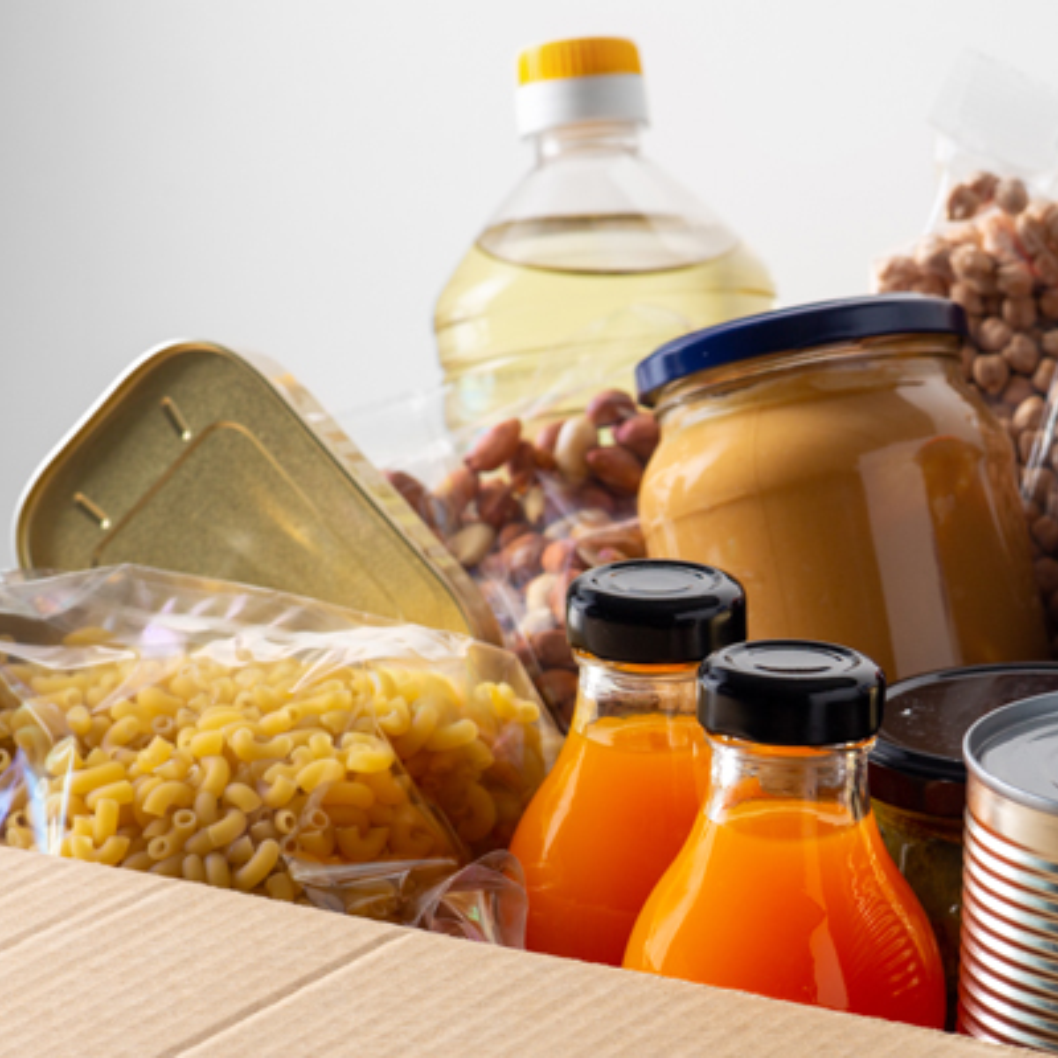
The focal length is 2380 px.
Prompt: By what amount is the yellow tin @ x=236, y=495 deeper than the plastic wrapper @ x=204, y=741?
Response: Approximately 4.9 in

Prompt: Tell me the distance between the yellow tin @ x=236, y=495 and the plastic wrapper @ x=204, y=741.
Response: Approximately 5.5 in

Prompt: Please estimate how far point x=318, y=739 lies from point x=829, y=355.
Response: Approximately 6.4 in

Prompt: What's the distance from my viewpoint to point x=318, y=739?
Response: Approximately 21.8 in

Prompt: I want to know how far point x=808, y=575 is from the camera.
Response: Approximately 24.0 in

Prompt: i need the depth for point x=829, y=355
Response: Approximately 24.0 in

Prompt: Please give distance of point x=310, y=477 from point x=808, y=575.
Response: Approximately 5.9 in

